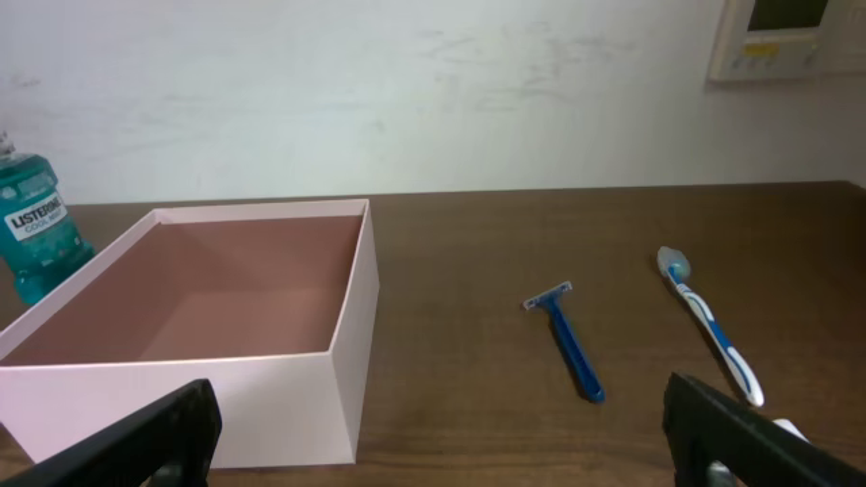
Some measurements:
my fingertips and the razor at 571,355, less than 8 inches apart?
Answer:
No
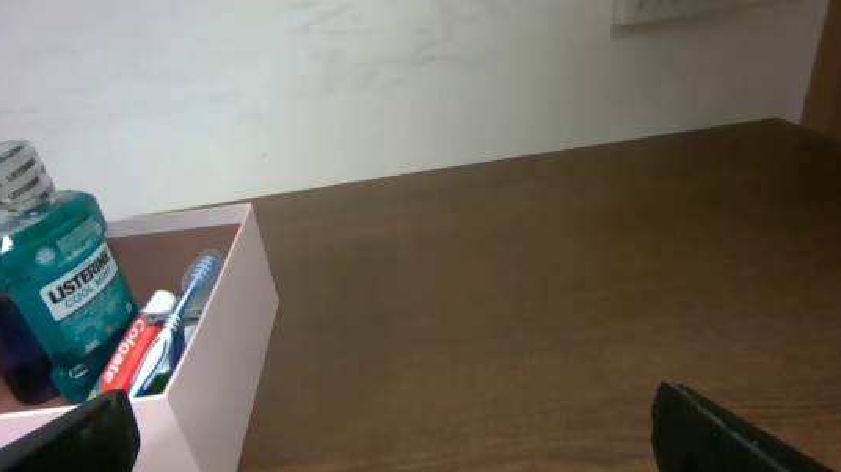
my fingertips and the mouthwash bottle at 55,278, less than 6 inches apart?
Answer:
No
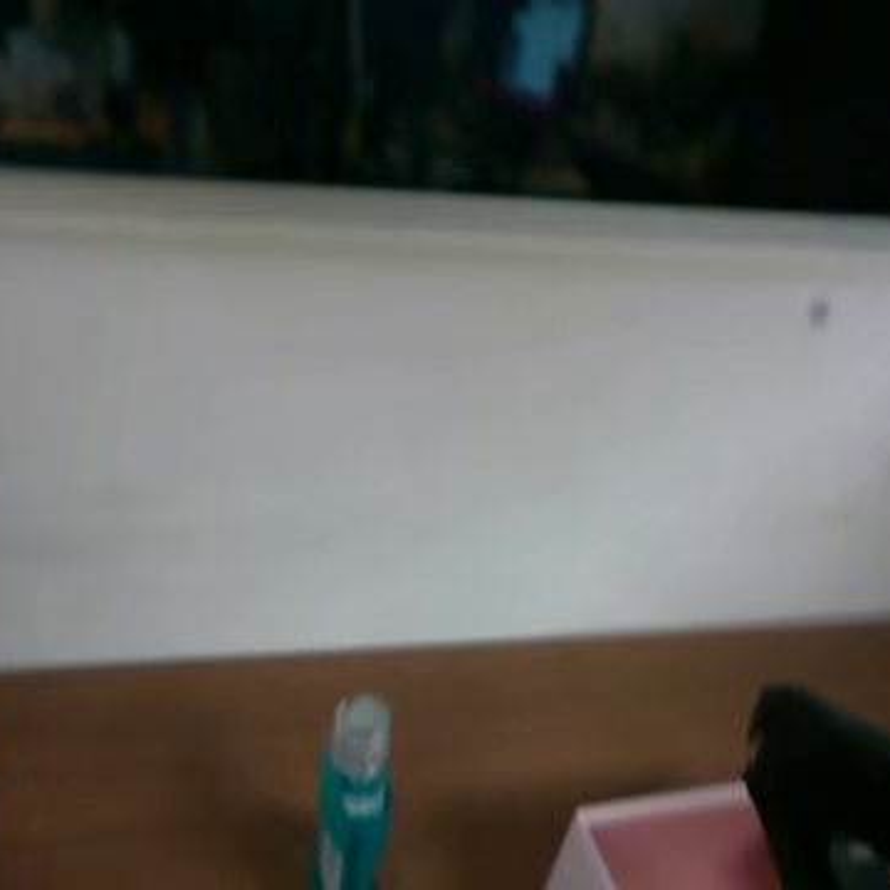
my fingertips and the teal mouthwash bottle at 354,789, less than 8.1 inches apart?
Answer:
No
